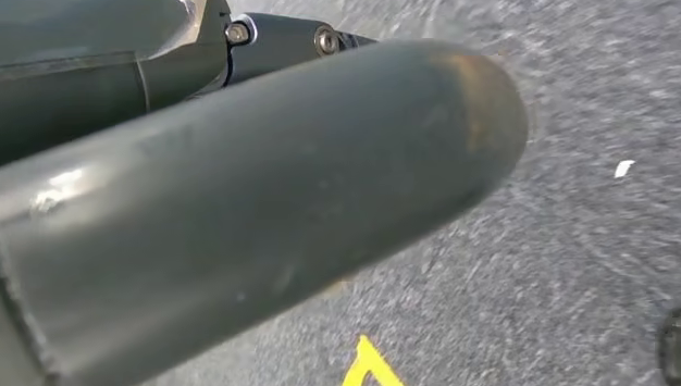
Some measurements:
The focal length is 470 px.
distance the carpet at (620, 82) and the surface at (496, 375)
No need to be exact. Answer in a sentence. Answer: My estimate is 0.33 m.
Distance of the surface at (670, 29) from the lens? No need to be exact. Answer in a sentence. Answer: The surface at (670, 29) sits about 0.43 m away.
Which is nearer to us in this shot, the surface at (430, 273) or the carpet at (620, 82)? Tell me briefly. Answer: the carpet at (620, 82)
how far is it the surface at (469, 22) to the surface at (565, 224)
No need to be exact. Tell me briefly. Answer: Close to 0.26 m.
Say the depth of the surface at (664, 236). No need to be exact. Tell me briefly. Answer: Close to 0.43 m.
Is the surface at (469, 22) in front of the surface at (565, 224), as seen from the camera? Answer yes or no. Answer: No.
I'd like the distance from the camera to the surface at (496, 375). No need to be exact. Tell me briefly. Answer: 0.55 m or so.
